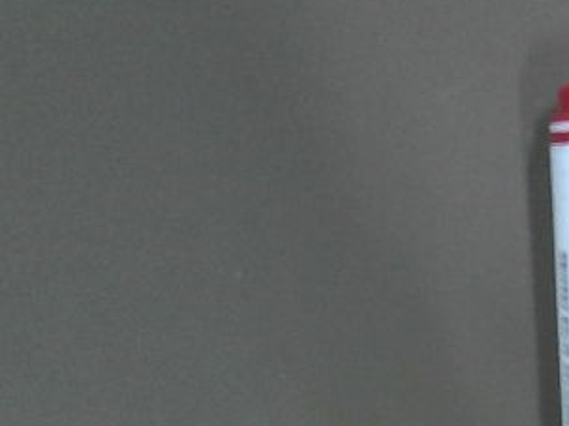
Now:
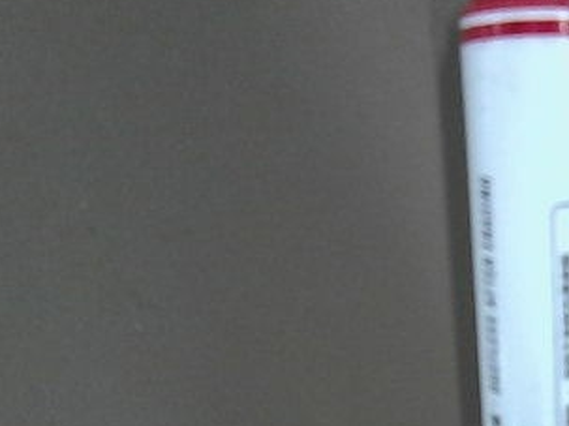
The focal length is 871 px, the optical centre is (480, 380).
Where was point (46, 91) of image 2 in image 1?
[204, 182]
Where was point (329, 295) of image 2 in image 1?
[441, 347]
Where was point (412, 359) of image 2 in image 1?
[511, 399]
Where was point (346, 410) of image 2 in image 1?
out of view
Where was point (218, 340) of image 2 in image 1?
[347, 386]
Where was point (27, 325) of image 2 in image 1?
[184, 377]
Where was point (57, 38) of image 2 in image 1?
[214, 139]
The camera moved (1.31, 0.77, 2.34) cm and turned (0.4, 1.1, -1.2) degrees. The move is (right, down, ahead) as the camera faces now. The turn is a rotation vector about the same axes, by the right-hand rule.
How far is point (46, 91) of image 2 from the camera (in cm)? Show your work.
Match in image 1: (204, 182)
Lens distortion: small
Corrected for the turn = (204, 182) rotated by (-0.4, -1.1, 1.2) degrees = (190, 181)
Parallax in x = 190 − 46 = 144 px
Pixels from centre = 190 − 480 = -290 px
Depth = (focal length × move right − pixels from centre × move ahead) ÷ parallax = (871 × 1.31 − (-290) × 2.34) ÷ 144 = (1141.01 − (-678.6)) ÷ 144 = 1819.61 ÷ 144 = 12.6 cm
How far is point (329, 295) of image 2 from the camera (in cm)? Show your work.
Match in image 1: (441, 347)
Lens distortion: small
Corrected for the turn = (441, 347) rotated by (-0.4, -1.1, 1.2) degrees = (425, 352)
Parallax in x = 425 − 329 = 96 px
Pixels from centre = 425 − 480 = -55 px
Depth = (focal length × move right − pixels from centre × move ahead) ÷ parallax = (871 × 1.31 − (-55) × 2.34) ÷ 96 = (1141.01 − (-128.7)) ÷ 96 = 1269.71 ÷ 96 = 13.2 cm
